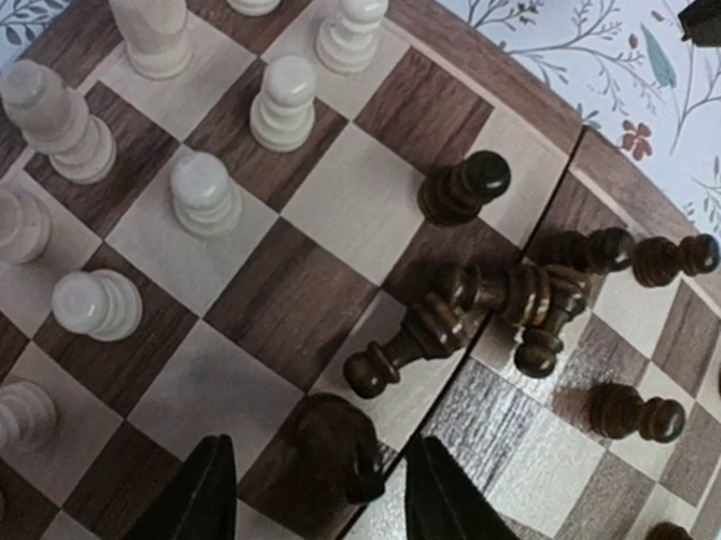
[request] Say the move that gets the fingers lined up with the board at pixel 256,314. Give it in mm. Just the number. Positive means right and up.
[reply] -15, 16
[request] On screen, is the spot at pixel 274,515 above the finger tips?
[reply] no
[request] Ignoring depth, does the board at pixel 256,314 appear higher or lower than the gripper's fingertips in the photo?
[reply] higher
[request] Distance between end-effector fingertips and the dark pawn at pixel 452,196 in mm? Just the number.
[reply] 64
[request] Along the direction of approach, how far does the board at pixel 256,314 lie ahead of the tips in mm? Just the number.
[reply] 29
